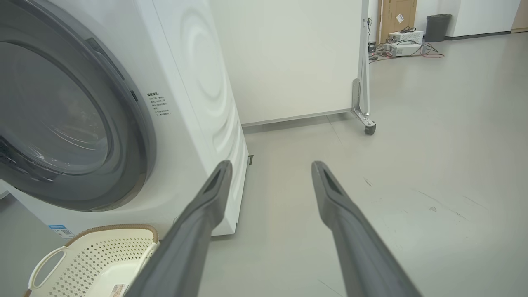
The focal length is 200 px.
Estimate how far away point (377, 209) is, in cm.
65.3
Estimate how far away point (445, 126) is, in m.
0.949
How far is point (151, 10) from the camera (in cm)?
33.6
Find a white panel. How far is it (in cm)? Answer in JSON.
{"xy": [288, 62], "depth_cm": 97.0}
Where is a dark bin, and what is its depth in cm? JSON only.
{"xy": [435, 25], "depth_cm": 244.5}
